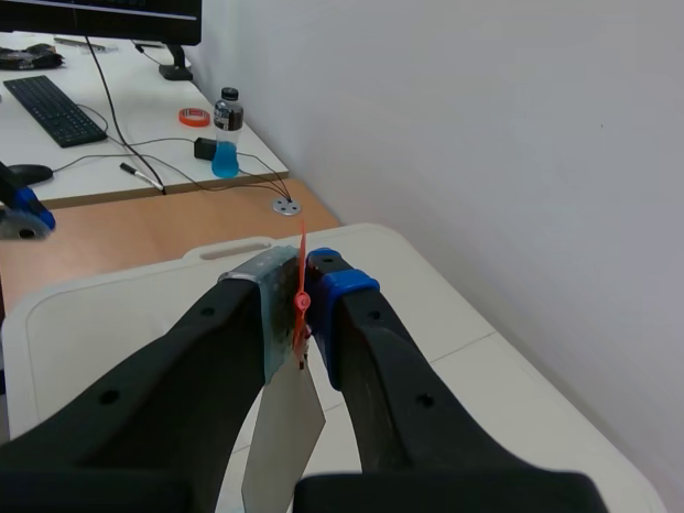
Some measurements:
distance from camera to the spot at pixel (90, 270): 32 inches.
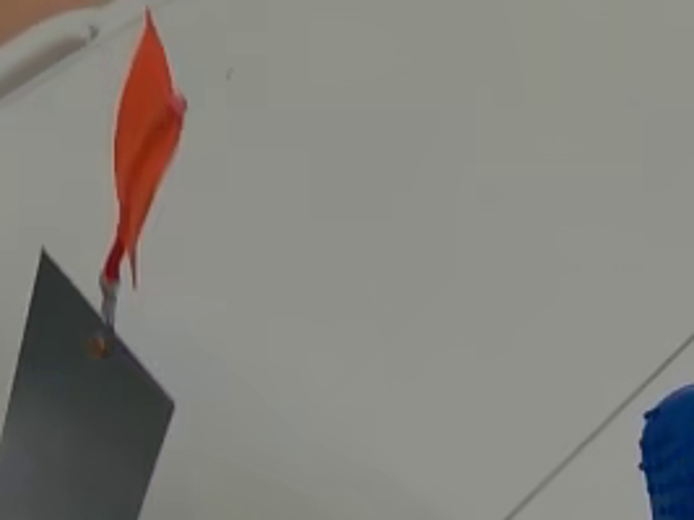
distance from camera to the spot at pixel (253, 159): 15 inches.
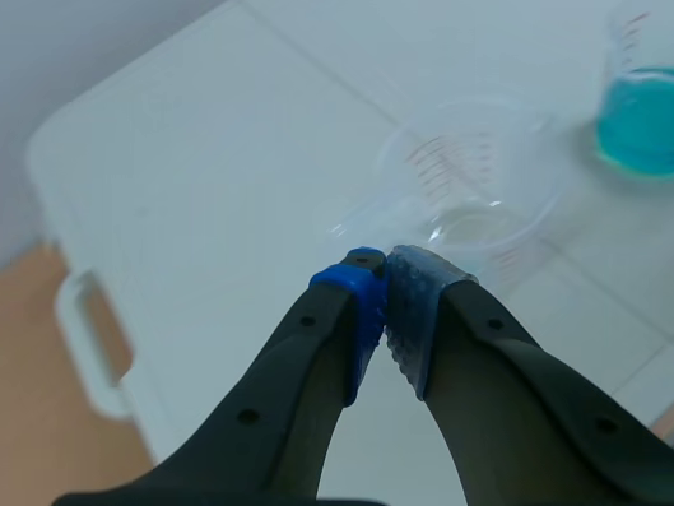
distance from camera to the spot at pixel (463, 395): 4 inches.
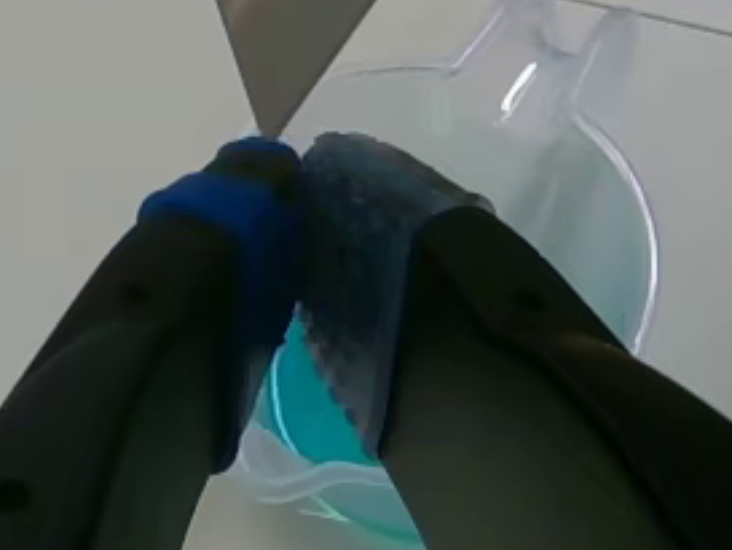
distance from camera to the spot at pixel (384, 545): 11 inches.
